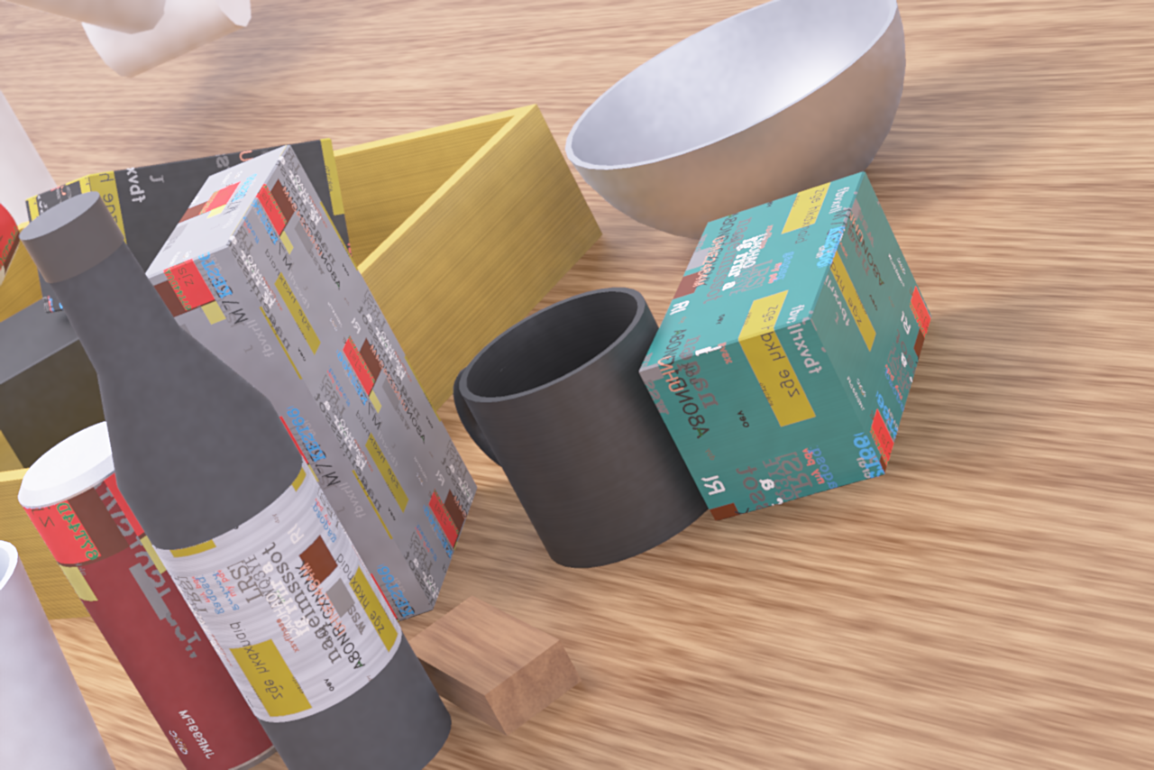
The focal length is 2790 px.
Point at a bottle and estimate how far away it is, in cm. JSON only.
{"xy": [239, 517], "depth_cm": 94.1}
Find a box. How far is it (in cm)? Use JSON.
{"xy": [789, 349], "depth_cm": 100.4}
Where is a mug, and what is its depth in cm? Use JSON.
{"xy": [581, 428], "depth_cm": 103.5}
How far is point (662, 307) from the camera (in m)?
1.262
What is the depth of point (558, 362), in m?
1.105
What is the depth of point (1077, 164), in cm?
118.9
